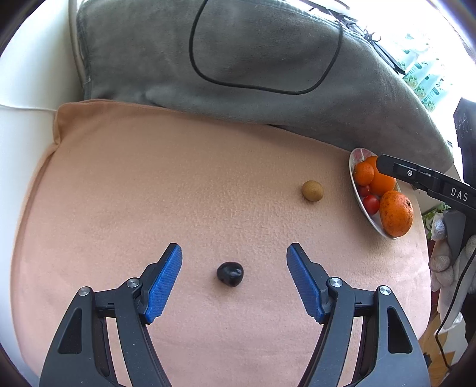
Prompt: gripper aperture needed for the small dark fruit at (230, 273)? No need to be exact. Spell it out.
Response: one inch

Prompt: Estimate the distance between the camera and the peach cushion at (148, 193). No need to be exact. Spell it out.
Response: seven inches

Prompt: Now find how far the small dark fruit at (230, 273) is from the peach cushion at (148, 193). No need to be exact. Spell it out.
Response: five inches

